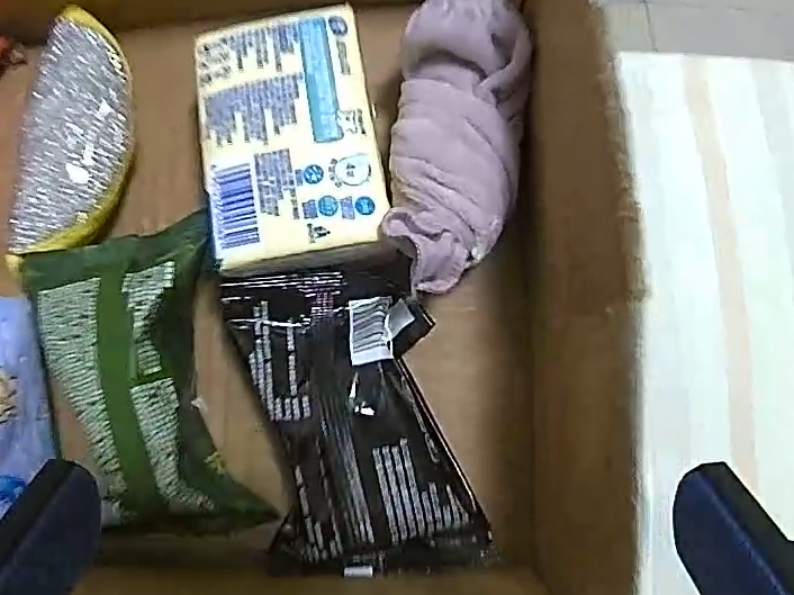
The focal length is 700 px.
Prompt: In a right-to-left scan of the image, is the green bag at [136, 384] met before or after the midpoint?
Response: after

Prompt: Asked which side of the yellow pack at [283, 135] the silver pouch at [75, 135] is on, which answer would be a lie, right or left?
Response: right

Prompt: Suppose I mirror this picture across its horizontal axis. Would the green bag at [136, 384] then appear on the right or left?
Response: left

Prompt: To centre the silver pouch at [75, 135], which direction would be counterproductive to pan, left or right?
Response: right

